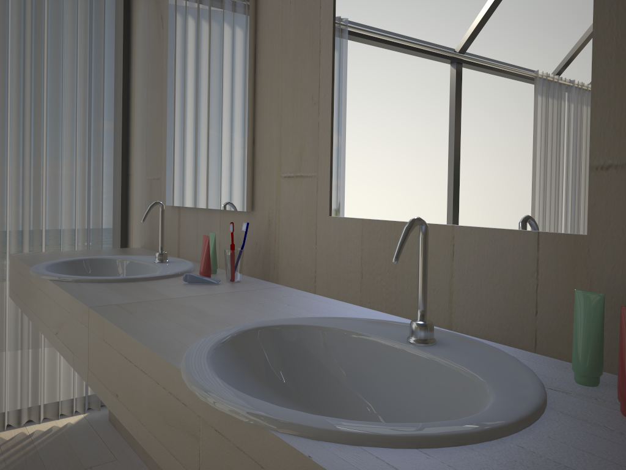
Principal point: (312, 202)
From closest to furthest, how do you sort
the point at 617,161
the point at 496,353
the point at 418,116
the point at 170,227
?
1. the point at 617,161
2. the point at 496,353
3. the point at 418,116
4. the point at 170,227

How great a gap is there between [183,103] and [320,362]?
4.38 feet

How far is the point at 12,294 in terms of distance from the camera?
211cm

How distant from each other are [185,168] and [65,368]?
1131mm

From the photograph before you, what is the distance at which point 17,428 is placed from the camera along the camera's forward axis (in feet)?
7.67

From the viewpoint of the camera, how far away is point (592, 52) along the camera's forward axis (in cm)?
85

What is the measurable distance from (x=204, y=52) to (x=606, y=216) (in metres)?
1.47

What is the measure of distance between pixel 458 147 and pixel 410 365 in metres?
0.43

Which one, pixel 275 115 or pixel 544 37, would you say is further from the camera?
pixel 275 115

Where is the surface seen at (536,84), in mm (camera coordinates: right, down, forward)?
(382, -202, 925)

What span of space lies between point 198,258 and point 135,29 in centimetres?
125

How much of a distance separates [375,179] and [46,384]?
6.33 ft

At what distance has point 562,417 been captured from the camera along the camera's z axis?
0.66m

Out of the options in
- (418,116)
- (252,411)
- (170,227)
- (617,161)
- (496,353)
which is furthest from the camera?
(170,227)

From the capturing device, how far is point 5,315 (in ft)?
7.32

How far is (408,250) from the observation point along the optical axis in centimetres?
116

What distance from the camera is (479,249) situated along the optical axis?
1012mm

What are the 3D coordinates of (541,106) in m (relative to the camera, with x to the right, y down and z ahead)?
(0.39, -0.16, 0.92)

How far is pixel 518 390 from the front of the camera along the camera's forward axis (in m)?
0.71

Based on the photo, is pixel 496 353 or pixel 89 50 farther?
pixel 89 50

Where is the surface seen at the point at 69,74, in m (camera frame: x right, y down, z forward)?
(-1.07, -0.56, 2.39)

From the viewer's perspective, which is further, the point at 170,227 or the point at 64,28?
the point at 64,28

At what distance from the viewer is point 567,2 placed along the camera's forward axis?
883mm
